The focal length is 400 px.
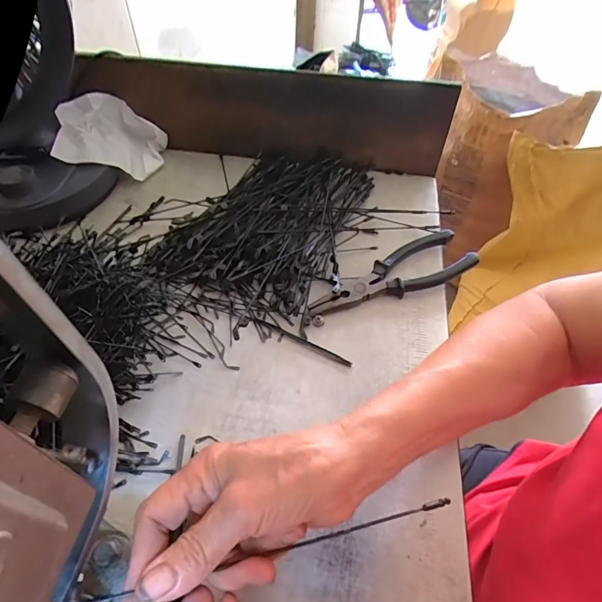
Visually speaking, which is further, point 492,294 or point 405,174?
point 492,294

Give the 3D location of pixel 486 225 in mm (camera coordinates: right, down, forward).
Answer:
(549, -222, 1189)

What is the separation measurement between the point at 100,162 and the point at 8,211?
109mm

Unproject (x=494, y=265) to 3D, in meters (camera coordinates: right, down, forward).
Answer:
(0.533, -0.099, 1.109)

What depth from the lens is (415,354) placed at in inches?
14.24

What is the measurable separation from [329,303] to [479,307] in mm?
886

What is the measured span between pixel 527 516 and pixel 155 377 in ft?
0.955

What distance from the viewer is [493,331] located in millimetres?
283

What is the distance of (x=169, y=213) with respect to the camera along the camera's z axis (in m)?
0.467

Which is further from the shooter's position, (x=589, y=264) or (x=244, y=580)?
(x=589, y=264)

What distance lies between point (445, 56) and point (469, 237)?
0.499m

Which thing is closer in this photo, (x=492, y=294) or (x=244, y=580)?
(x=244, y=580)

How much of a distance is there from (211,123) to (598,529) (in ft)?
1.777

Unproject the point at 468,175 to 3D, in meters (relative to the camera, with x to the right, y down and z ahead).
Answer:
(0.440, -0.329, 1.058)

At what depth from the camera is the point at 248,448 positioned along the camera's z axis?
21.2 centimetres

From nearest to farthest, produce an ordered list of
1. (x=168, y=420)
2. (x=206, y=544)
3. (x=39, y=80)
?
(x=206, y=544) → (x=168, y=420) → (x=39, y=80)

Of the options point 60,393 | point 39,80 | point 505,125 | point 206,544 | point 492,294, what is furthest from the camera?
point 492,294

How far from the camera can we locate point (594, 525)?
0.204 meters

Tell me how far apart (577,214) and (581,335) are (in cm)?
78.0

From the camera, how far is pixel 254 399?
33.0 centimetres

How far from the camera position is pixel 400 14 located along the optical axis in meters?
2.069

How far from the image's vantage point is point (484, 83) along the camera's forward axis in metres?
1.086

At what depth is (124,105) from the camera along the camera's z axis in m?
0.512
